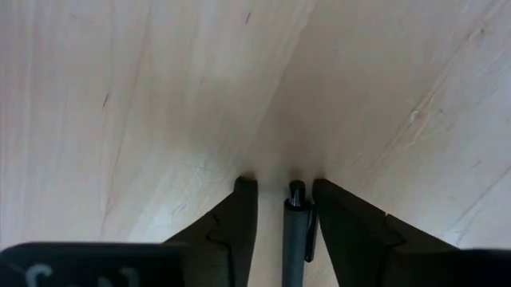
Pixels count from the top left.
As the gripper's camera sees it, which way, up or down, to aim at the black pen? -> down
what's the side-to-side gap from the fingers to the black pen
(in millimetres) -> right by 5 millimeters
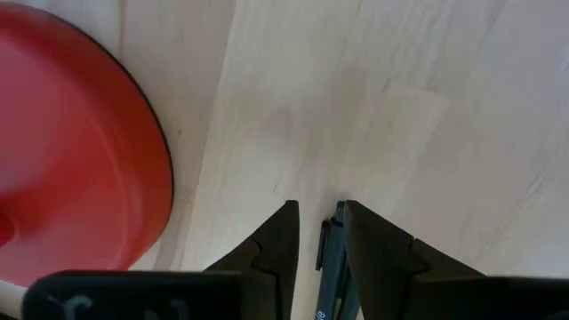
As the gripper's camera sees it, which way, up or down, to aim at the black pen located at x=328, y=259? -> down
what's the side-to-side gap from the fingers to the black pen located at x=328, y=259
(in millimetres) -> right by 11 millimeters
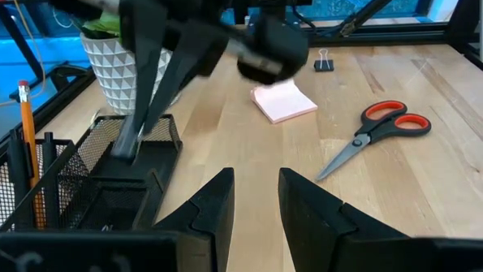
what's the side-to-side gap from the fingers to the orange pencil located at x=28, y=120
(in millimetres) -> left by 176 millimeters
